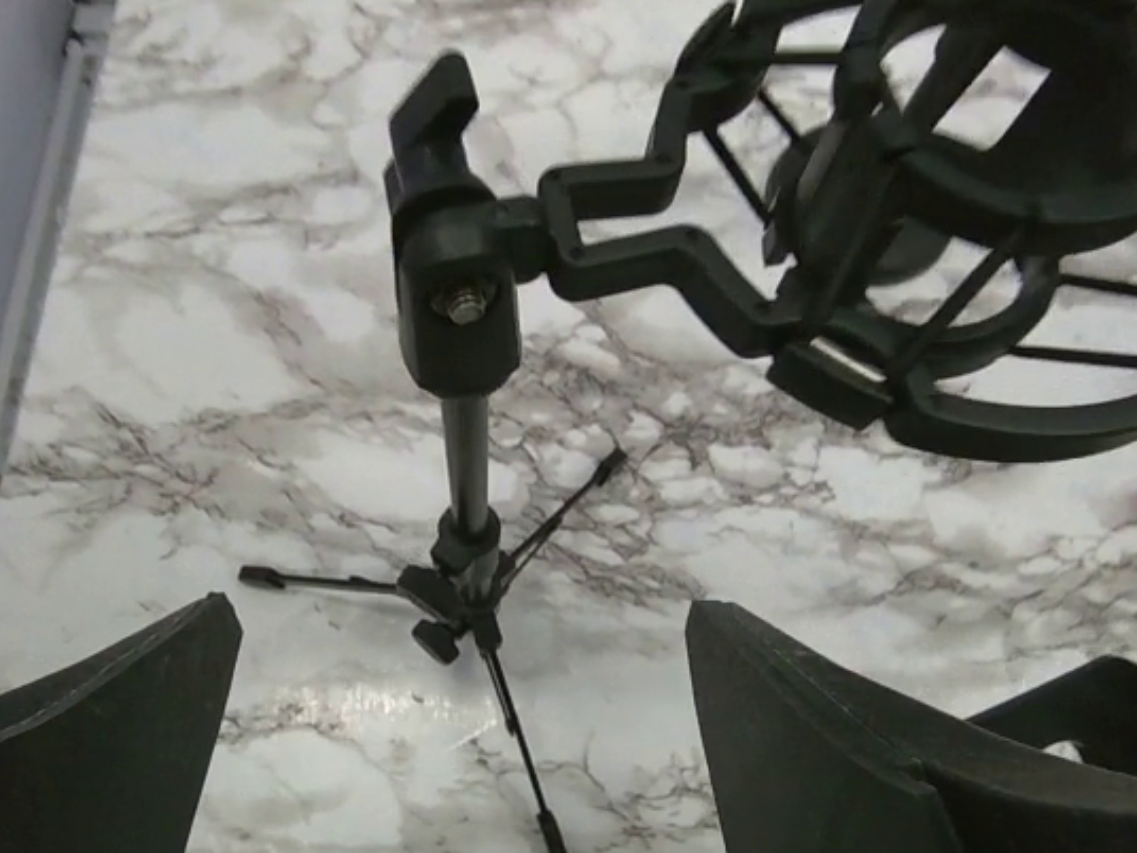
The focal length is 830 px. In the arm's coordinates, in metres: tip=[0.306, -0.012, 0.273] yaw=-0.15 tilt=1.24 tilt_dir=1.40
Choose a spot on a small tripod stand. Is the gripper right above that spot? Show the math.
Small tripod stand: at (465, 569)
Spot straight below the gripper: (468, 752)
Error right in the image ≈ -0.001 m
Error up in the image ≈ 0.041 m
Image right, in the arm's axes = (cos(yaw), sin(yaw)) = (cos(-0.15), sin(-0.15)) = (0.989, -0.149)
Image up, in the arm's axes = (-sin(yaw), cos(yaw)) = (0.149, 0.989)
Move = error right · image right + error up · image up = -0.001 · (0.989, -0.149) + 0.041 · (0.149, 0.989) = (0.005, 0.041) m
New position = tip + move = (0.306, -0.012) + (0.005, 0.041) = (0.311, 0.029) m
Distance to move = √(0.005² + 0.041²) = 0.041 m
Lined up (within 0.02 m)? 0.041 ≥ 0.02, so no
